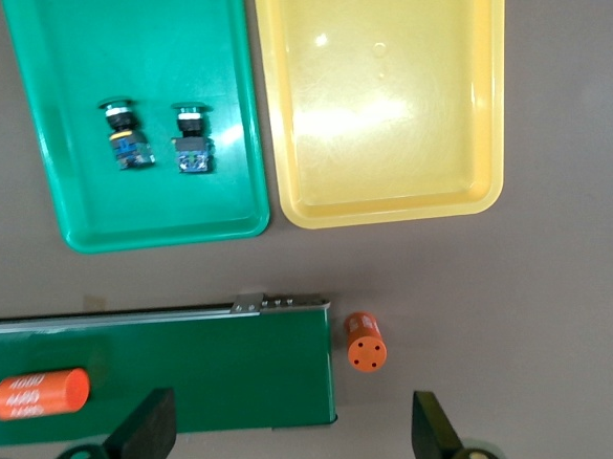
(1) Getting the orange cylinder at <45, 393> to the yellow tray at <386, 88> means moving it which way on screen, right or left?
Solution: right
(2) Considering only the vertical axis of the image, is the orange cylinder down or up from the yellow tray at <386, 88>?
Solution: down
